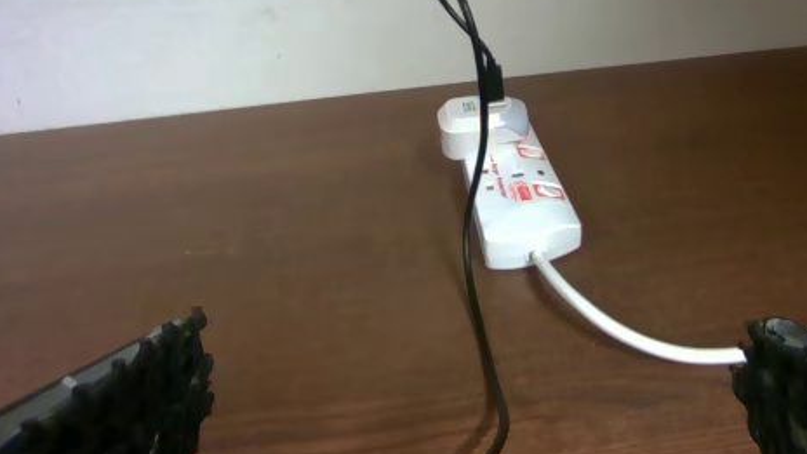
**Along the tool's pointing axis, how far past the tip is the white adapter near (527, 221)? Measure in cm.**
23.9 cm

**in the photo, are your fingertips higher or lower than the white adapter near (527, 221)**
lower

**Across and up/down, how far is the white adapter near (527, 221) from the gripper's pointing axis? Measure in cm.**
right: 3.0 cm / down: 12.2 cm

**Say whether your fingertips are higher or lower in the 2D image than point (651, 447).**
higher

